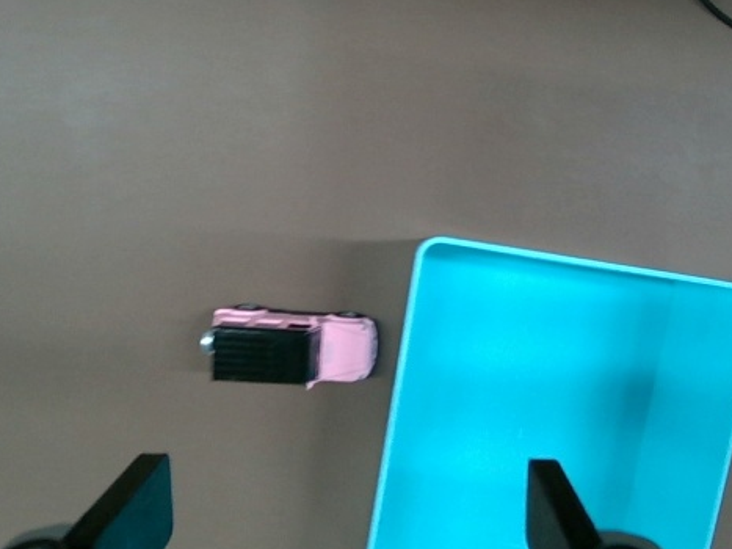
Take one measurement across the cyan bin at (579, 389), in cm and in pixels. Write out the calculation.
True size: about 25.3 cm
Edge pixels: (388, 426), (727, 482)
Size in the image = sqrt((727 - 388)^2 + (482 - 426)^2) = 344 px
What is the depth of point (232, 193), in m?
0.481
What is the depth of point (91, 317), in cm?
48.4
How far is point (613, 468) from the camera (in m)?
0.522
